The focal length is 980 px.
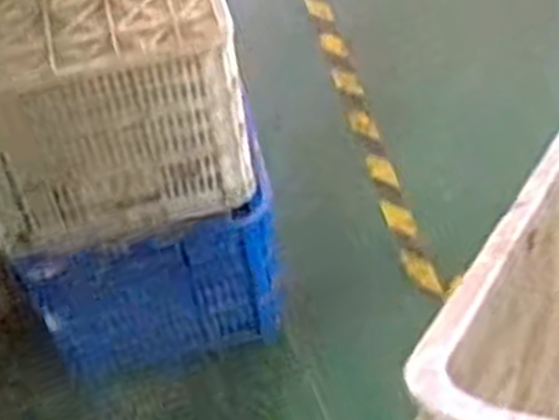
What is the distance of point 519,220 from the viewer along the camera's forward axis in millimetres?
627

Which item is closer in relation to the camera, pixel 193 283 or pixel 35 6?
pixel 35 6

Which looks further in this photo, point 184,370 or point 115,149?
point 184,370

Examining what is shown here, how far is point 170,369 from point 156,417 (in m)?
0.09

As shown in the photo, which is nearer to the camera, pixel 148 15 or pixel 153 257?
pixel 148 15

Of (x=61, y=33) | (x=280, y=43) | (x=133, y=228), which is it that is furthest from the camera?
(x=280, y=43)

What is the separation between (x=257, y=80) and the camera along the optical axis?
2.82 m

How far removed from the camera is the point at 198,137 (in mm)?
1493

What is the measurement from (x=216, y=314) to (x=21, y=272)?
0.33 meters

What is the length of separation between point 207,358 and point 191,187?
321mm

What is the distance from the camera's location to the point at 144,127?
57.38 inches

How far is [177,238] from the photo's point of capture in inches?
63.26

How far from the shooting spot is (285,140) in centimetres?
286.6

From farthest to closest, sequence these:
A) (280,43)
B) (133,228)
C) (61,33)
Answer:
(280,43) > (133,228) > (61,33)

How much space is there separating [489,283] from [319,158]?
2.33 m

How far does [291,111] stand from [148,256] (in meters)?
1.30

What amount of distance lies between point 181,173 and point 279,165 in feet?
4.55

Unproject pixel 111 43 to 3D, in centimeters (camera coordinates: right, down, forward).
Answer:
(-23.3, -23.0, 136.5)

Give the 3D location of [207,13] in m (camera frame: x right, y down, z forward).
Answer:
(-0.102, -0.280, 1.409)

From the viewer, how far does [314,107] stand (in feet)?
9.18

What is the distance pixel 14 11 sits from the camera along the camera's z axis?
1.44 meters

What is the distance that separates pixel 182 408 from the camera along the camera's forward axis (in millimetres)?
1684

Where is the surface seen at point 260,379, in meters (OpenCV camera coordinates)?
(-0.034, 0.293, 1.695)
